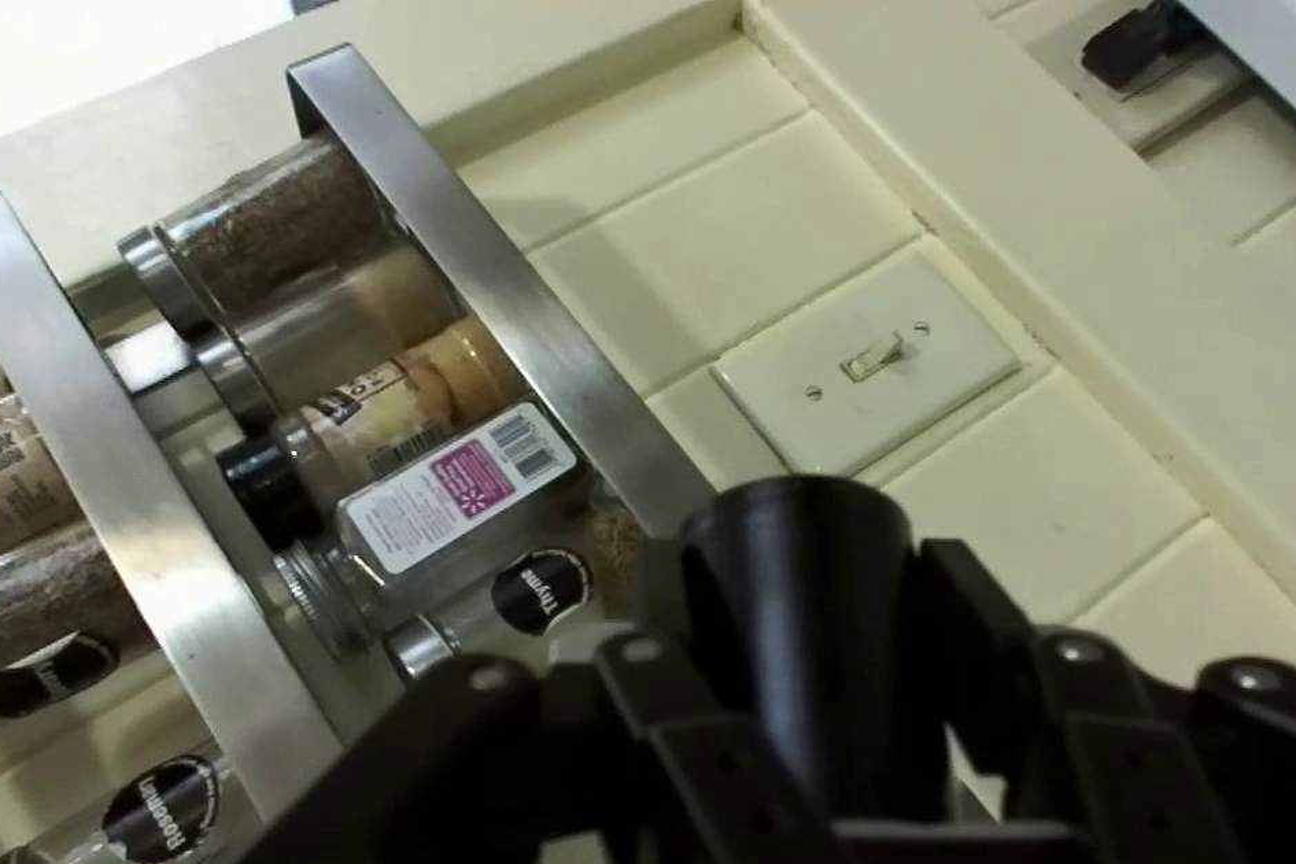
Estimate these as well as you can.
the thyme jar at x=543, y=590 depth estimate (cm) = 30
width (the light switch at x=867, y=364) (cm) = 7
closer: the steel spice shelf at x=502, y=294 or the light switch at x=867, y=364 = steel spice shelf
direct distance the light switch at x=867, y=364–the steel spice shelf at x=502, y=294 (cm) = 17
